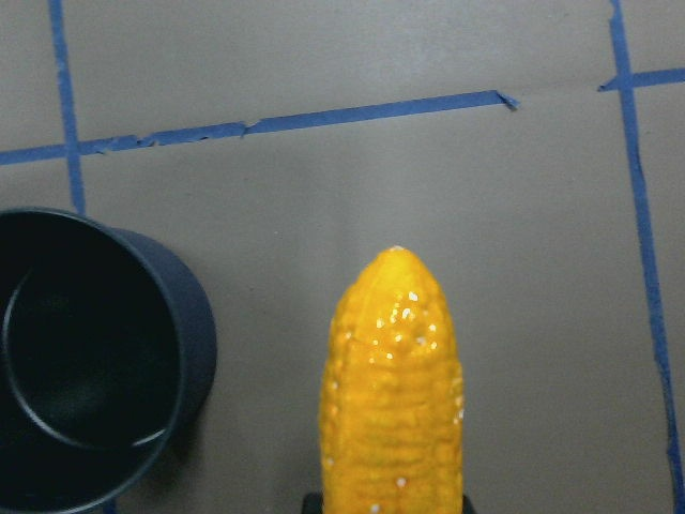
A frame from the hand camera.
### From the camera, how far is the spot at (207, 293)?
36cm.

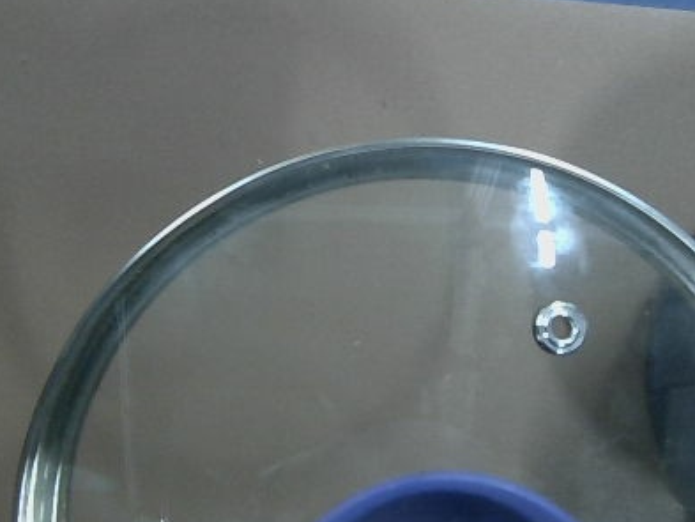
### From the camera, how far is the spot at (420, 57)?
31cm.

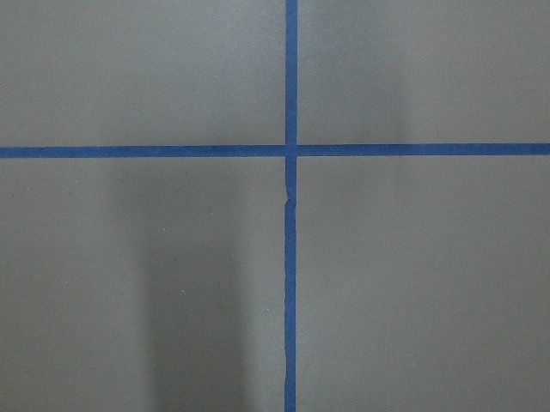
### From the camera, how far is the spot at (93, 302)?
36cm.

